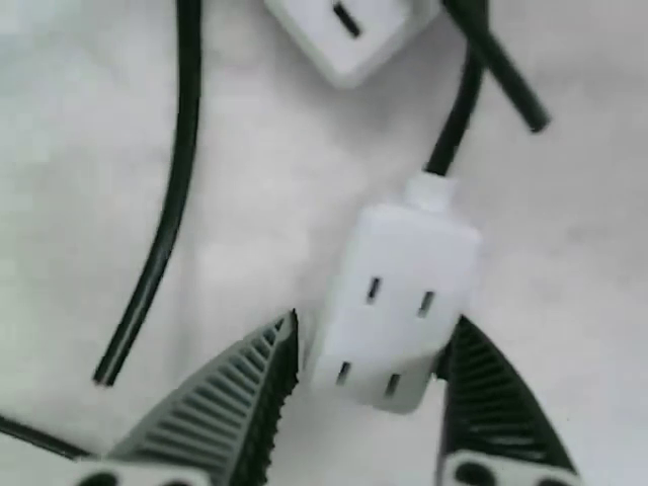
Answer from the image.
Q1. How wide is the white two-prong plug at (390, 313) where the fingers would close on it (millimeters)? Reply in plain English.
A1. The white two-prong plug at (390, 313) is approximately 29mm in width.

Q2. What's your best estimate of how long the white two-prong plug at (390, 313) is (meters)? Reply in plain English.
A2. A ruler laid along the white two-prong plug at (390, 313) would read about 0.056m.

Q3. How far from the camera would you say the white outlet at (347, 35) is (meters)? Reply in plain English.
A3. The white outlet at (347, 35) is at a depth of 0.081m.

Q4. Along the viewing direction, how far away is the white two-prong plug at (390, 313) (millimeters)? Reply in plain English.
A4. The camera sees the white two-prong plug at (390, 313) at a depth of 103mm.

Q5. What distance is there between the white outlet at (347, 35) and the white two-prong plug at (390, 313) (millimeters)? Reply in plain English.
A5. The white outlet at (347, 35) and the white two-prong plug at (390, 313) sit about 58mm from each other.

